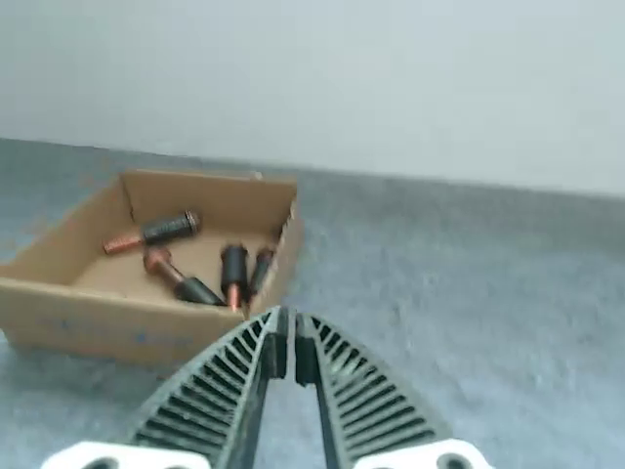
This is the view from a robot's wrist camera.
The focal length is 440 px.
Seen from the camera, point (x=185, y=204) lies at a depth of 14.3in.
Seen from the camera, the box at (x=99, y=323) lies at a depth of 9.3in.
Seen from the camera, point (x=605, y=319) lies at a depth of 11.3in.
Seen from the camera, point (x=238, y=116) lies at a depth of 18.2in.
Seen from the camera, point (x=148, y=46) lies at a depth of 17.4in.
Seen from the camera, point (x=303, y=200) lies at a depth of 16.4in.
